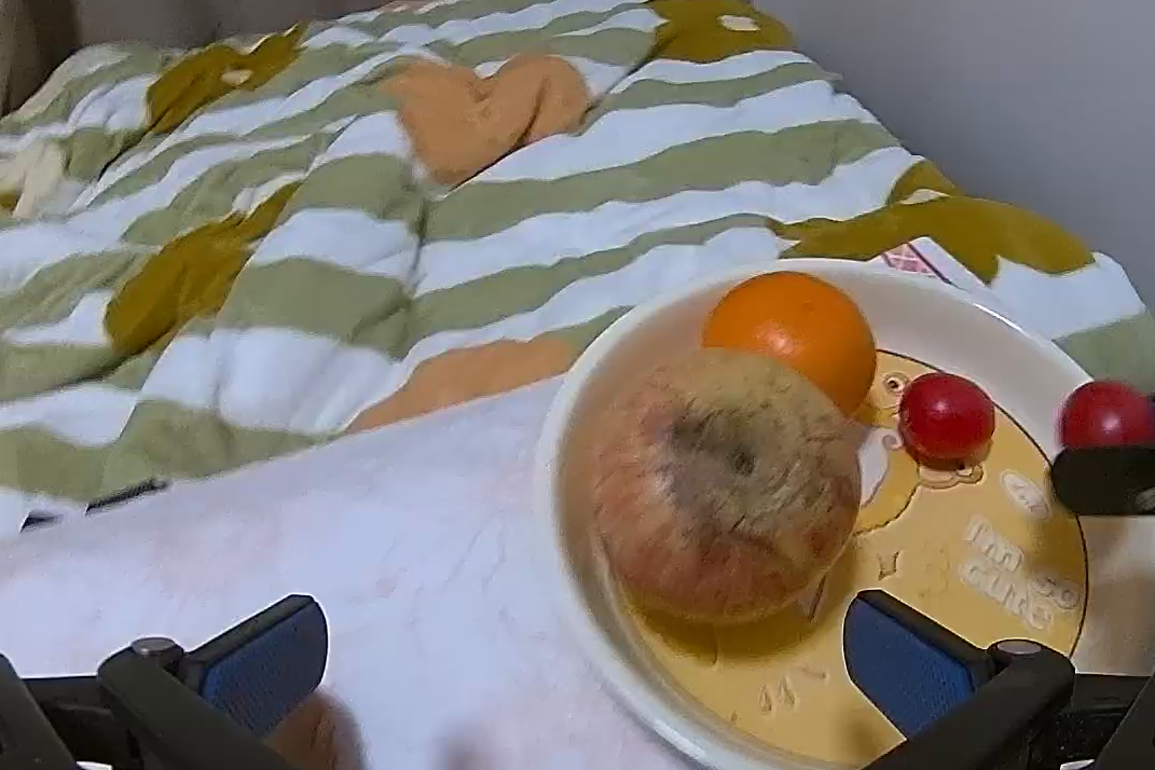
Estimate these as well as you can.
Between the big wrinkled brownish apple located at (726, 502) and the round orange located at (786, 316), what's the distance?
83 mm
the big wrinkled brownish apple located at (726, 502), width
66 mm
